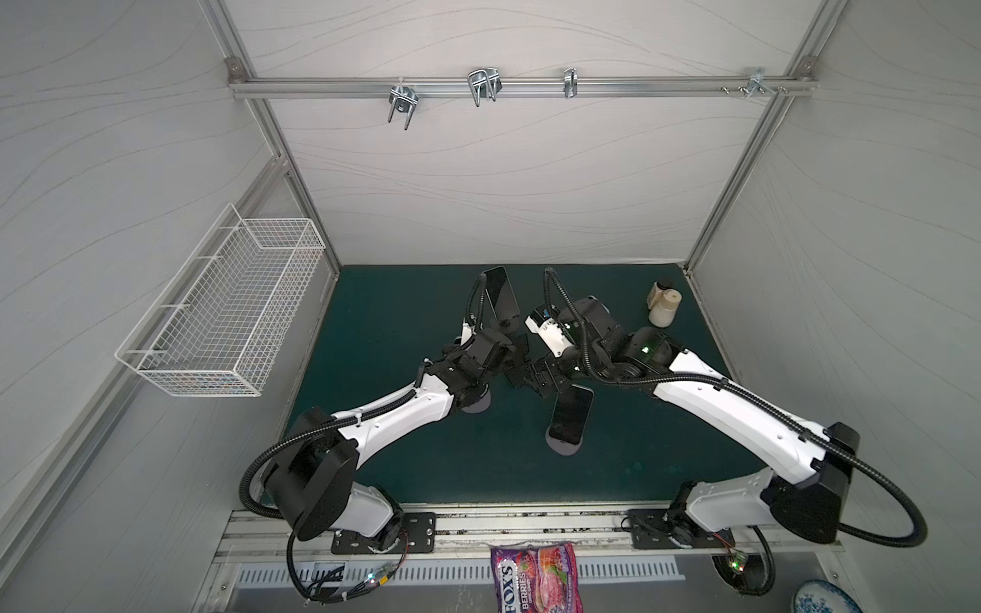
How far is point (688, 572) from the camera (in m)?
0.713
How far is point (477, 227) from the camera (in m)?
1.139
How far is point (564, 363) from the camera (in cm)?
63.6
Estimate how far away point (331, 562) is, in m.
0.723
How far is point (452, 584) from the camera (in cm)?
70.1
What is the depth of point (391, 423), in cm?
49.2
